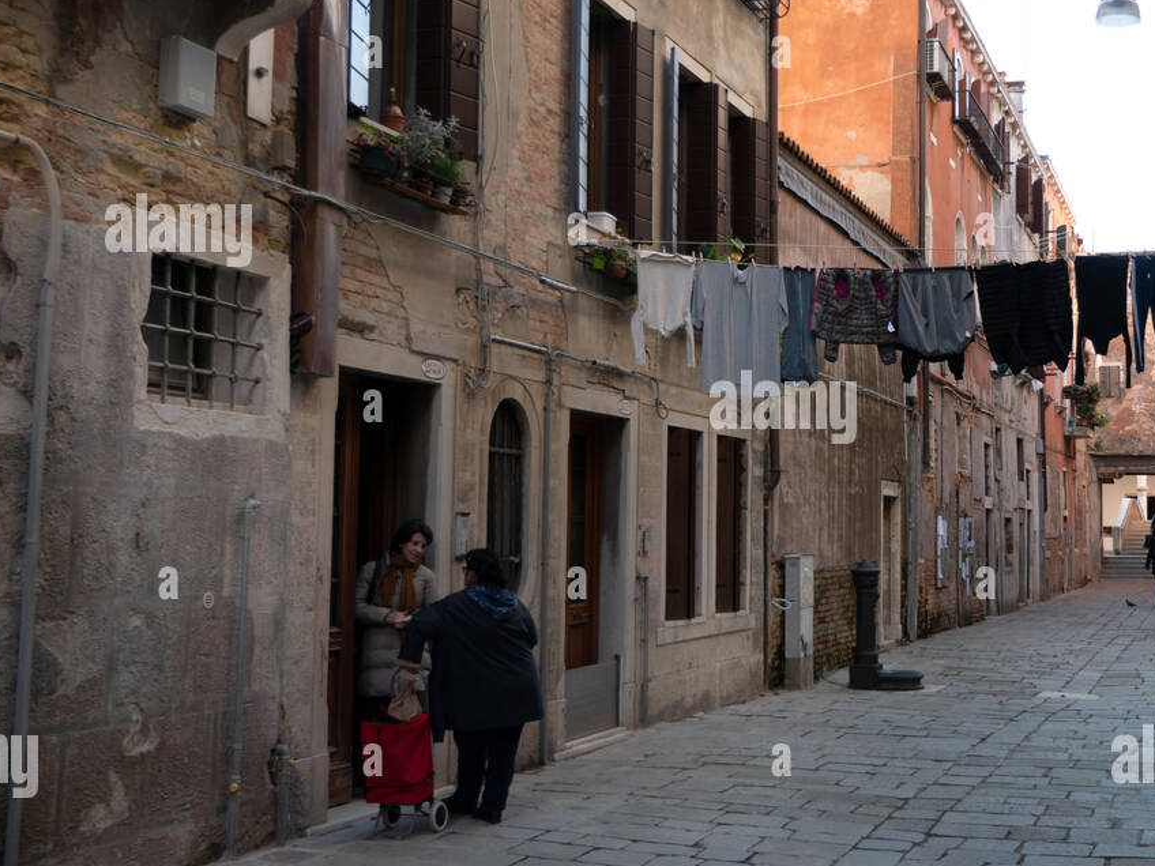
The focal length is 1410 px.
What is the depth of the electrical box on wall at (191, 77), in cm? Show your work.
Opposite edges: (188, 39), (188, 118)
Real span ≈ 35.1 cm
Span in pixels = 118 − 39 = 79 px
Depth = focal length × real span ÷ span in pixels = 1410 × 35.1 ÷ 79 = 626.5 cm
